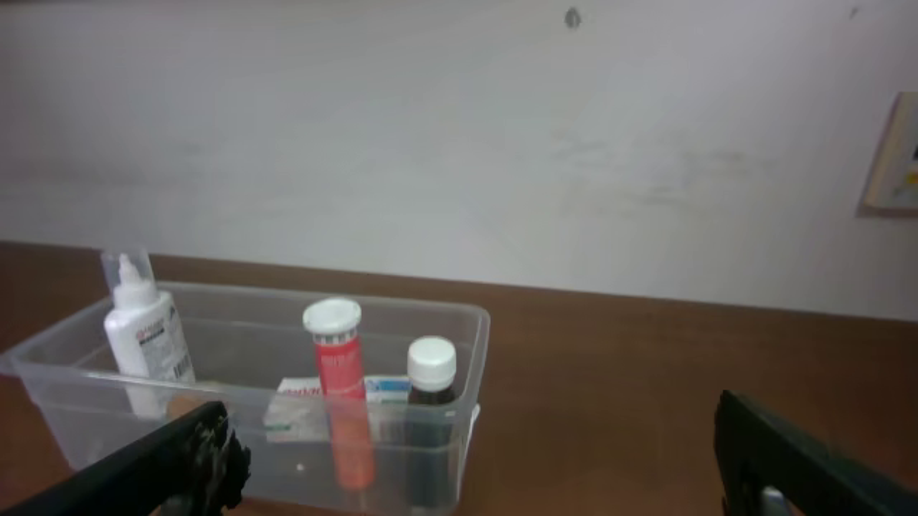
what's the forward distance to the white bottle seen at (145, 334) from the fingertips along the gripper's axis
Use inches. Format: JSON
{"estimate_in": 9.2}

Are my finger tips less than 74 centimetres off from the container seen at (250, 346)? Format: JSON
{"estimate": true}

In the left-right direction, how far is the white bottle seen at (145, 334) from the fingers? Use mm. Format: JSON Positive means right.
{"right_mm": -247}

